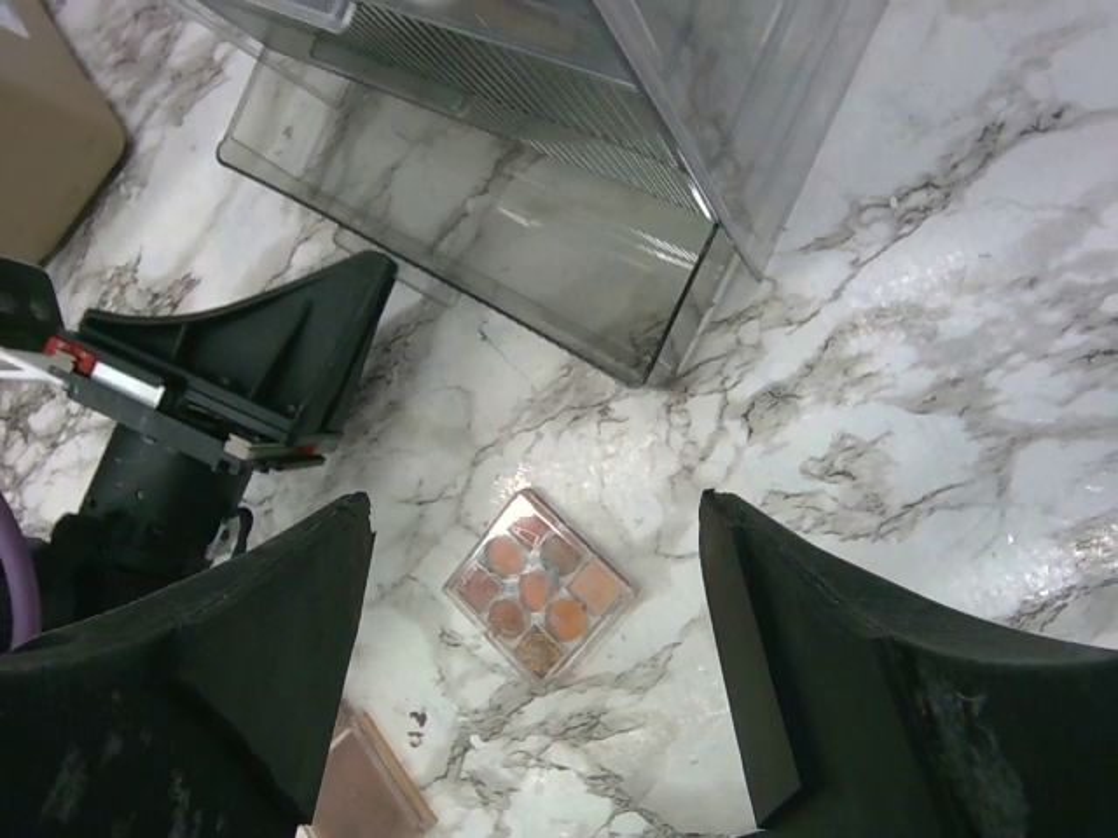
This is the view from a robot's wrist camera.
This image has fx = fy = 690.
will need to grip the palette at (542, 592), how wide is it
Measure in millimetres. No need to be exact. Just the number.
70
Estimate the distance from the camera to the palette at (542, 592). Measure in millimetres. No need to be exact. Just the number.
311
